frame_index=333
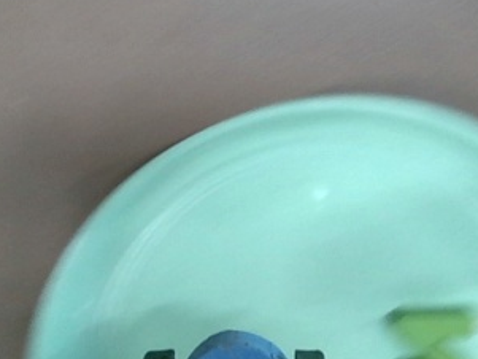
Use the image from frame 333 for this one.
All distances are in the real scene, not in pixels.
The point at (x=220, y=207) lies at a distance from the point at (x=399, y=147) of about 6.3 cm.
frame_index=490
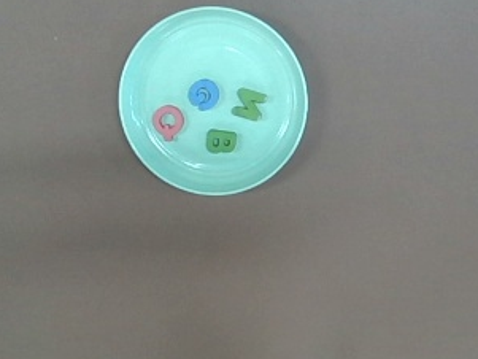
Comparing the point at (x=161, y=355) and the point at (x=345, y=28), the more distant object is the point at (x=161, y=355).
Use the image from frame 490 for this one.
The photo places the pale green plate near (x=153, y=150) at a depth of 67.2 cm.
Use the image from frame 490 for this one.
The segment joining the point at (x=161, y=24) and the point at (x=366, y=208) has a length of 29.8 cm.
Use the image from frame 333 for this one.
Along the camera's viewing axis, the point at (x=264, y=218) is 21.1 cm out.
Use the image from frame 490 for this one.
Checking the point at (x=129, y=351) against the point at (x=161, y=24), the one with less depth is the point at (x=161, y=24).
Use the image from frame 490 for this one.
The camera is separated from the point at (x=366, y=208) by 68.3 cm.
